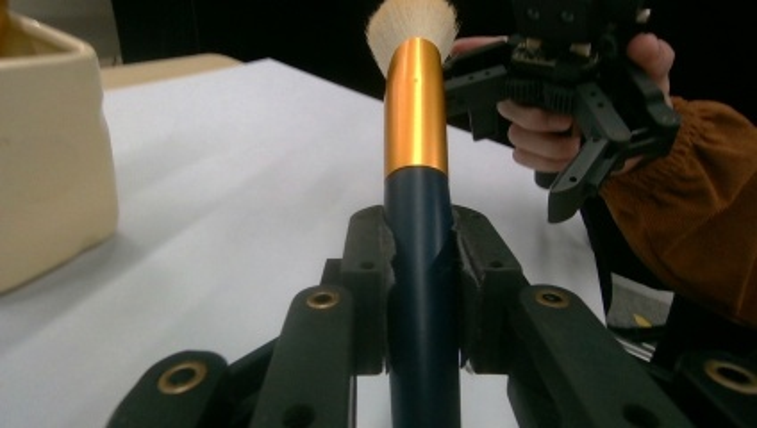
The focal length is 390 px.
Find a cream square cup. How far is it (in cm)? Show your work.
Pixel: (59, 200)
Opposite edges: (58, 31), (58, 264)
Apparent span = 264 - 31 = 233 px
True span ≈ 11.5 cm
Distance = focal length × true span / apparent span = 390 × 11.5 / 233 = 19.2 cm
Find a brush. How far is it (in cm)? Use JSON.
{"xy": [411, 31], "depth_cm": 10.9}
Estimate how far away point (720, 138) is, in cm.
24.6
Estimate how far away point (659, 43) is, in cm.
20.6
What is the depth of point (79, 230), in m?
0.202
